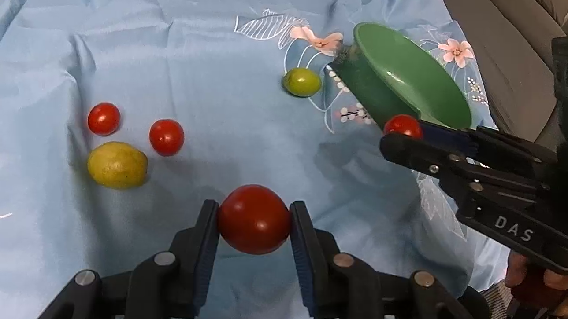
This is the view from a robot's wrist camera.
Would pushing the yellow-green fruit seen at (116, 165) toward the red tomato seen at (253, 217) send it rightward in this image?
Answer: yes
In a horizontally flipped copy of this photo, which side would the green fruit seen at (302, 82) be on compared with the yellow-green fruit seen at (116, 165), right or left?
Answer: left
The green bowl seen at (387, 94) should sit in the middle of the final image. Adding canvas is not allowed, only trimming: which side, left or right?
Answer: left
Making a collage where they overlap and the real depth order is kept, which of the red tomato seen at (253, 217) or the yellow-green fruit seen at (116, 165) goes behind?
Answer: the yellow-green fruit
